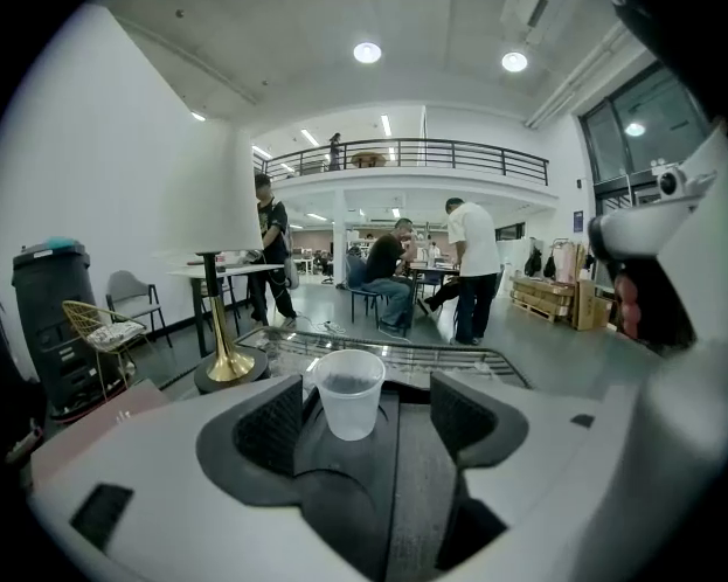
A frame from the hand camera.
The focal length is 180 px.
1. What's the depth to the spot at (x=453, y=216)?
I'd estimate 1.46 metres.
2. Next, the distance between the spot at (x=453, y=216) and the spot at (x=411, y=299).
~0.93 metres
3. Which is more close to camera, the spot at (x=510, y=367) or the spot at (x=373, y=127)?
Pretty sure it's the spot at (x=510, y=367).
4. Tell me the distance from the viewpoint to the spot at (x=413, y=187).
Looks like 3.44 metres.
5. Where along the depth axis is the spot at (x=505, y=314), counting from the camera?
I'd estimate 2.52 metres.
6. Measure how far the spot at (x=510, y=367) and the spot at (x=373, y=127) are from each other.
Roughly 7.62 metres in a straight line.
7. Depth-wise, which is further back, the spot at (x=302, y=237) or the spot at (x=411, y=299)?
The spot at (x=302, y=237) is deeper.
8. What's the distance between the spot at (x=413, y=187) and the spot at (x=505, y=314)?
It comes to 3.13 metres.
